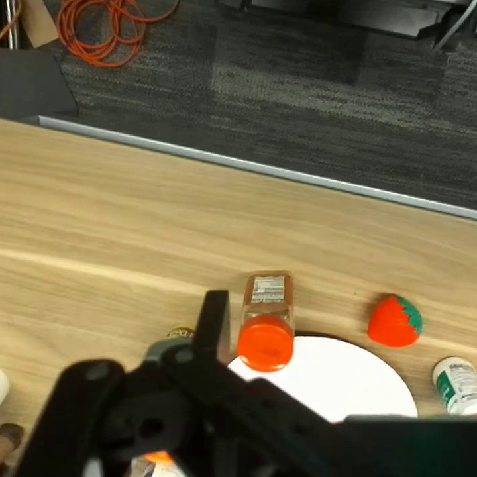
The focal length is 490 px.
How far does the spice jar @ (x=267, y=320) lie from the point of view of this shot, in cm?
That's 36.8 cm.
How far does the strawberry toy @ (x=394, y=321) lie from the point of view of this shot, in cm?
That's 43.1 cm.
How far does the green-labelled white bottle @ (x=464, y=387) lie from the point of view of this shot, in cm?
That's 43.3 cm.
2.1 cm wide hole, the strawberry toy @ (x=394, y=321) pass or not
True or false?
false
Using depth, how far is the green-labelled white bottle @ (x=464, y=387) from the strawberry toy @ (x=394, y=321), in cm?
Estimated: 8.6 cm.
